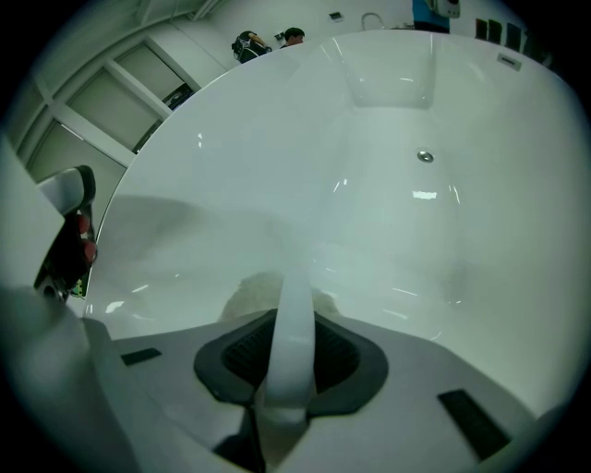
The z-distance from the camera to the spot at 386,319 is 28.7 centimeters.
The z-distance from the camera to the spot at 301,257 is 37.7 centimeters.
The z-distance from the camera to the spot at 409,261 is 30.7 centimeters.
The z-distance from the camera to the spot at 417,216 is 33.0 centimeters.
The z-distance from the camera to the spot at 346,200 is 43.9 centimeters.
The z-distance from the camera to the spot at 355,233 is 39.2 centimeters.
